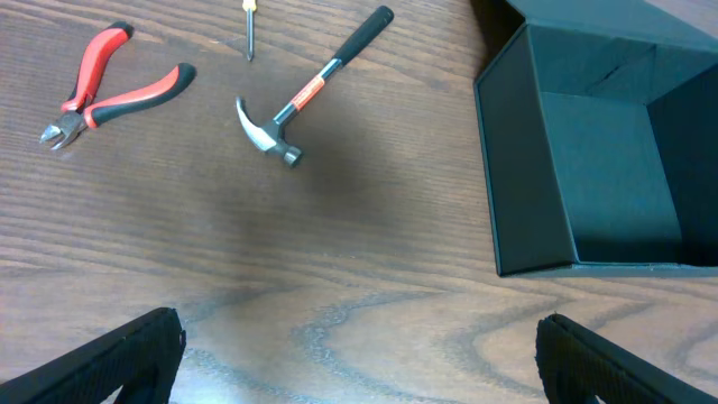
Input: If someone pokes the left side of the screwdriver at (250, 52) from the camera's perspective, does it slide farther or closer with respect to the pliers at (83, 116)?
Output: farther
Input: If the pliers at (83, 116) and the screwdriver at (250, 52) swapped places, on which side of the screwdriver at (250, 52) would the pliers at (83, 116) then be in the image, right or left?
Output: right
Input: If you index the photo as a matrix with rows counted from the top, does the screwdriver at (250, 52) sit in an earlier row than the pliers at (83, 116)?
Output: yes
